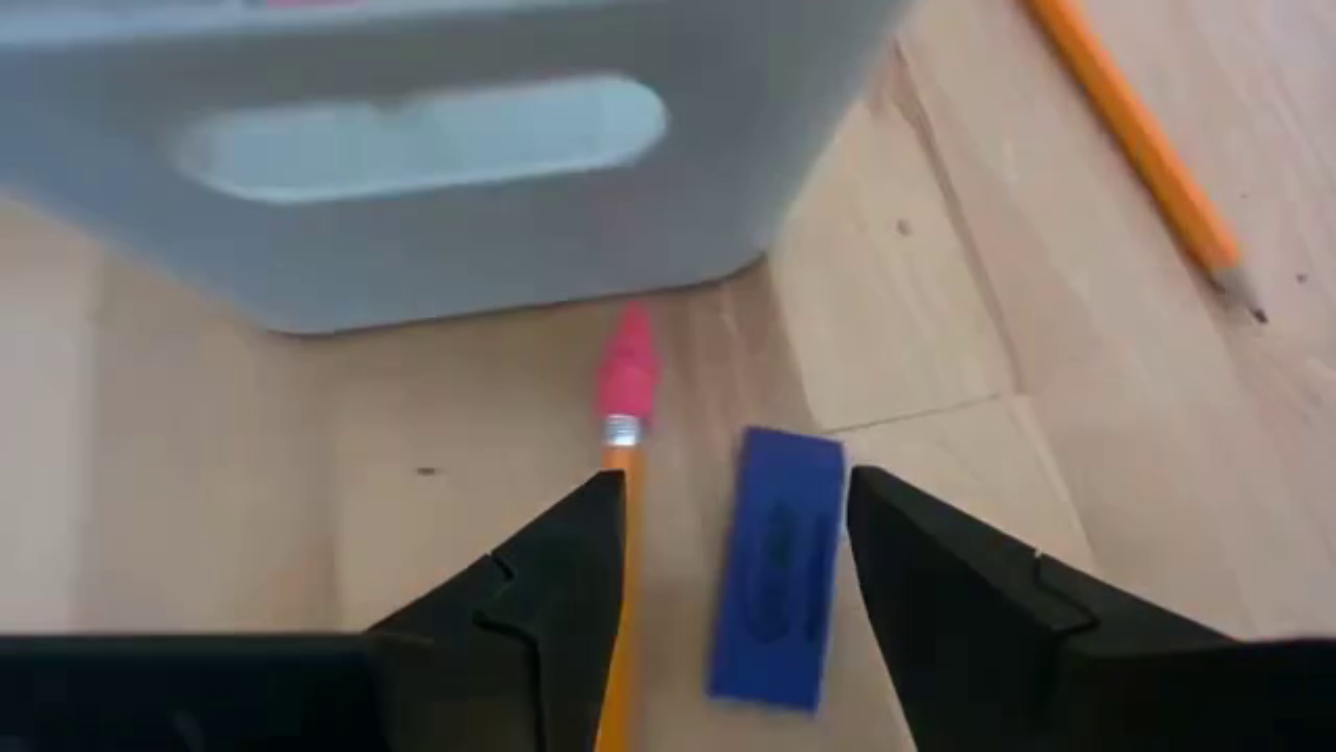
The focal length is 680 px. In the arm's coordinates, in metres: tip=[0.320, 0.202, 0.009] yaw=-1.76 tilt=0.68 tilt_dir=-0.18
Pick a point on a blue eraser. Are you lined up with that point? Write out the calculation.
Blue eraser: at (773, 629)
Going straight down, the gripper lands at: (726, 511)
Offset right in the picture: about 0.008 m
Offset up in the picture: about -0.022 m
Picture right, in the arm's axes = (cos(yaw), sin(yaw)) = (cos(-1.76), sin(-1.76)) = (-0.188, -0.982)
Picture up, in the arm's axes = (-sin(yaw), cos(yaw)) = (0.982, -0.188)
Move = offset right * picture right + offset up * picture up = 0.008 * (-0.188, -0.982) + (-0.022) * (0.982, -0.188) = (-0.023, -0.004) m
Target = tip + move = (0.320, 0.202) + (-0.023, -0.004) = (0.297, 0.198) m
Distance to move = sqrt((-0.023)^2 + (-0.004)^2) = 0.023 m
Lined up (within 0.02 m)? 0.023 >= 0.02, so no
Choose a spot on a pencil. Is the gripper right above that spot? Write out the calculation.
Pencil: at (1190, 212)
Going straight down, the gripper lands at: (726, 511)
Offset right in the picture: about 0.110 m
Offset up in the picture: about 0.069 m
Picture right, in the arm's axes = (cos(yaw), sin(yaw)) = (cos(-1.76), sin(-1.76)) = (-0.188, -0.982)
Picture up, in the arm's axes = (-sin(yaw), cos(yaw)) = (0.982, -0.188)
Move = offset right * picture right + offset up * picture up = 0.110 * (-0.188, -0.982) + 0.069 * (0.982, -0.188) = (0.047, -0.121) m
Target = tip + move = (0.320, 0.202) + (0.047, -0.121) = (0.367, 0.081) m
Distance to move = sqrt(0.047^2 + (-0.121)^2) = 0.130 m
Lined up (within 0.02 m)? 0.130 >= 0.02, so no
